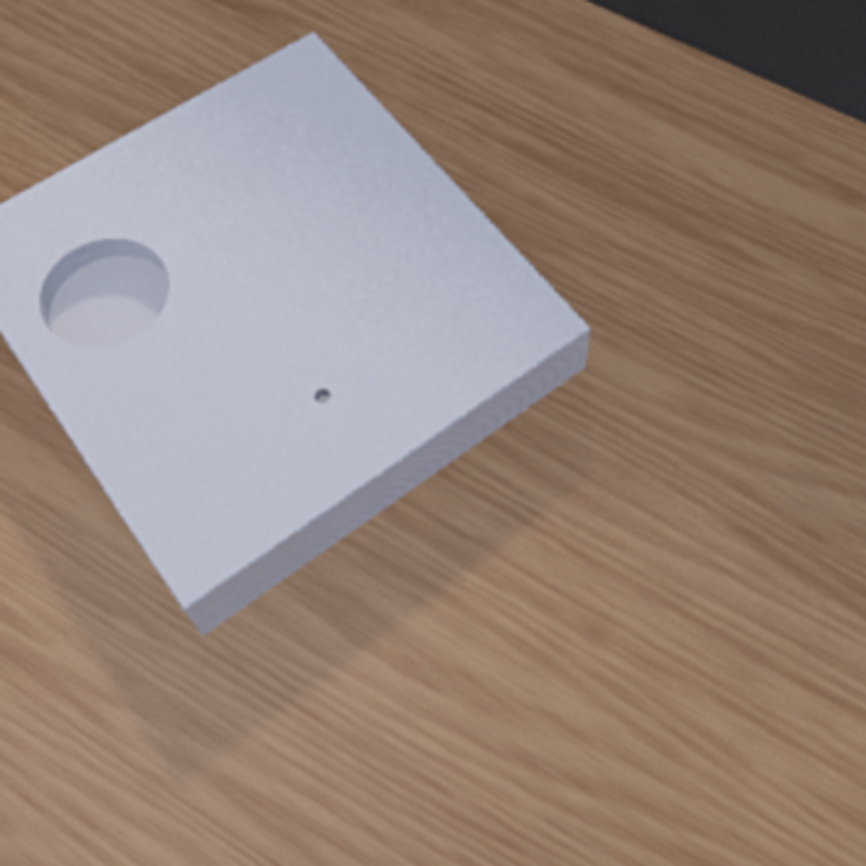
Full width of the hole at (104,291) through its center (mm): 46
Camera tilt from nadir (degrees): 25
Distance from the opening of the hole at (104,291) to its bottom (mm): 12
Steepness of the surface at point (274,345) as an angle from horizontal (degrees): 0
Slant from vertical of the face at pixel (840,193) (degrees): 90
